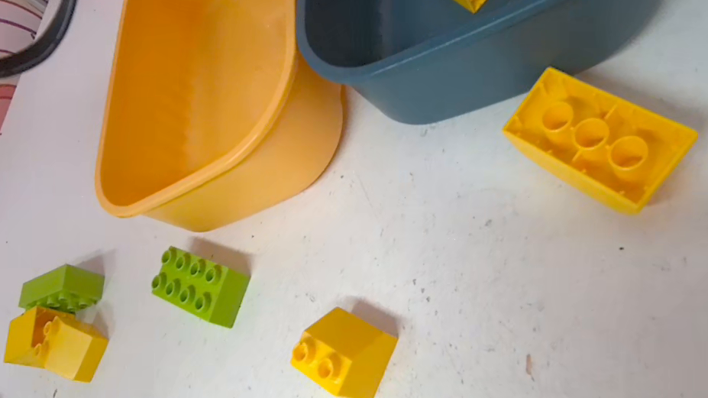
If this photo were flipped horizontally, which side would the yellow lego near (x=606, y=143) be on, left or right?
(A) right
(B) left
(B) left
Moving sideways, through which edge could the yellow bin near (x=224, y=121) leave the frame after the shorter trip: left or right?
(A) right
(B) left
(B) left
